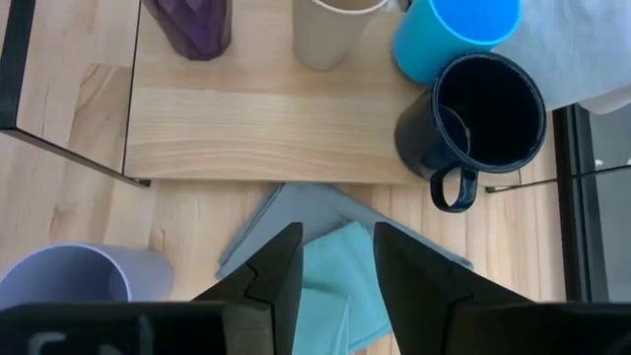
**Question:** By how much, and which way, is the navy mug at (484, 117) off to the side of the gripper?
**Answer:** right: 15.6 cm

**Question:** How much does the wrist need to advance for the fingertips to be even with the navy mug at (484, 117)?
**Answer:** approximately 21.6 cm

